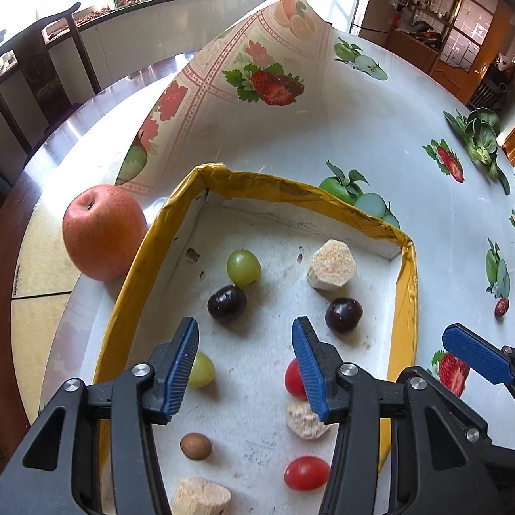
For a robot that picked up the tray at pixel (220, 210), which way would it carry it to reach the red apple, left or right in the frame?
left
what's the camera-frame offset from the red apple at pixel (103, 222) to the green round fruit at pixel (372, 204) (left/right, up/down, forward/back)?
right: 216mm, then up: 29mm, then forward: 68mm
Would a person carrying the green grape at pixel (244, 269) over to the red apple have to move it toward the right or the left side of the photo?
left
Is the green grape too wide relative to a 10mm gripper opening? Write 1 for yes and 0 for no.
1
